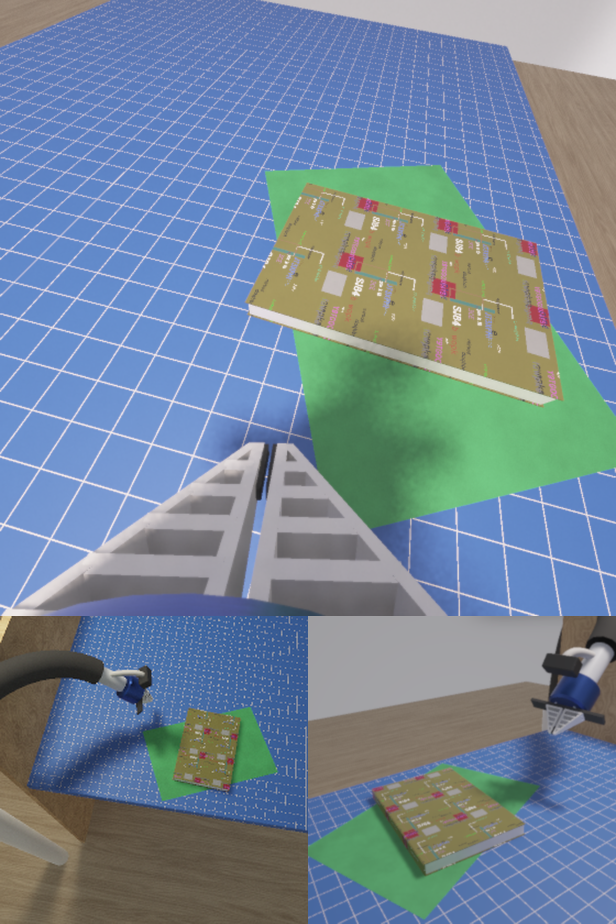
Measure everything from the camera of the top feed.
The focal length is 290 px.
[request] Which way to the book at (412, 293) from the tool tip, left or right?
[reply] right
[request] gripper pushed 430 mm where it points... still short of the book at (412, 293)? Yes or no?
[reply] no
